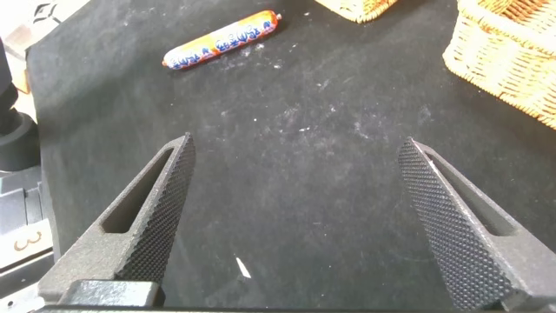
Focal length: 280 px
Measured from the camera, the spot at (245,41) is 376 mm away.
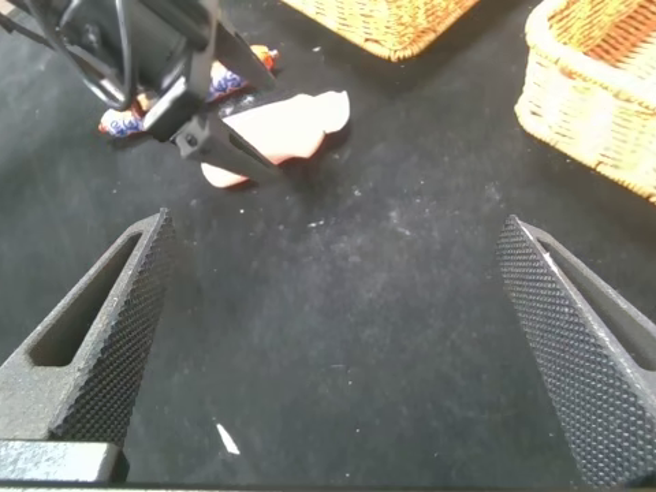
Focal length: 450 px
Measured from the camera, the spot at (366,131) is 334 mm away.
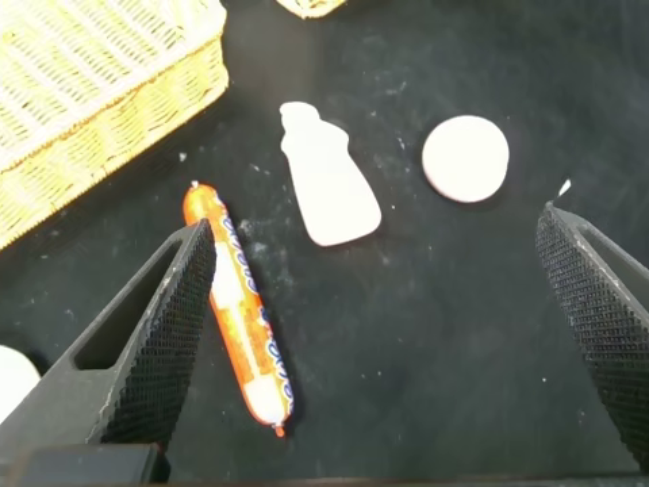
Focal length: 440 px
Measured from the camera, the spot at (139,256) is 305 mm away.
